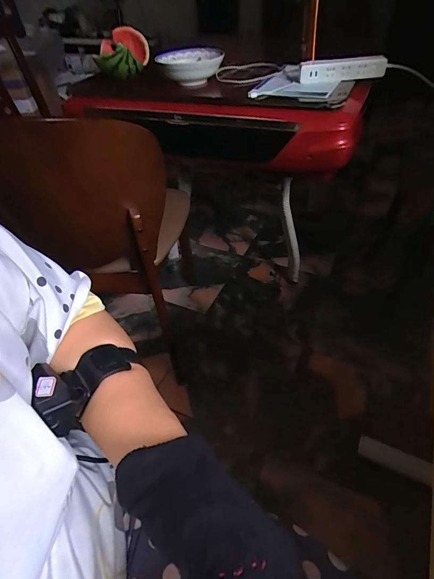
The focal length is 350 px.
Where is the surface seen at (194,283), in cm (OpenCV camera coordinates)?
(-10.1, -2.8, 160.3)

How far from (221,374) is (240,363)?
3.13 inches

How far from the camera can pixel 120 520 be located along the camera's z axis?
37.3cm

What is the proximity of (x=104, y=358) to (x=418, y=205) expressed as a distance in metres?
1.370

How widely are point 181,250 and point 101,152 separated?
3.384 feet

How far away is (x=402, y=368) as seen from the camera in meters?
1.145

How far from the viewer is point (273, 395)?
3.717ft

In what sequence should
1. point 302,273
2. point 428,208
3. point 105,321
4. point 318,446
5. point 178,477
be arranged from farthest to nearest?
point 302,273 > point 428,208 > point 318,446 > point 105,321 > point 178,477

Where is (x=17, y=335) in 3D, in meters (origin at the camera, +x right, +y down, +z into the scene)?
(-0.145, 0.033, 0.253)

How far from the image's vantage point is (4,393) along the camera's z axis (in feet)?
0.744

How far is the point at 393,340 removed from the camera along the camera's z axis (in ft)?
4.077

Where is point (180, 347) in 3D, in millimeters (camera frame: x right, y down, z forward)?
(-134, 214, 1281)

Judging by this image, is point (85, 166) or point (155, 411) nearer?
point (155, 411)

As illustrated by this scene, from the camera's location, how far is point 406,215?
138.6 cm

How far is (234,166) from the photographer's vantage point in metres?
1.037

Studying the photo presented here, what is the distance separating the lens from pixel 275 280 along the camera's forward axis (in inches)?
59.85

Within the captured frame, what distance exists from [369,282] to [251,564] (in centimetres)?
139.2

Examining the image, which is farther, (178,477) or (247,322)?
(247,322)

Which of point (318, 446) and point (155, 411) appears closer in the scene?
point (155, 411)

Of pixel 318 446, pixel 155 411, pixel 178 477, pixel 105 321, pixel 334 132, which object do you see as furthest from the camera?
pixel 318 446

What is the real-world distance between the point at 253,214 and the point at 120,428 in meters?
1.686

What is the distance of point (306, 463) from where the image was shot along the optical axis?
0.998m

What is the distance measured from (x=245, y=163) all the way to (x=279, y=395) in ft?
2.377
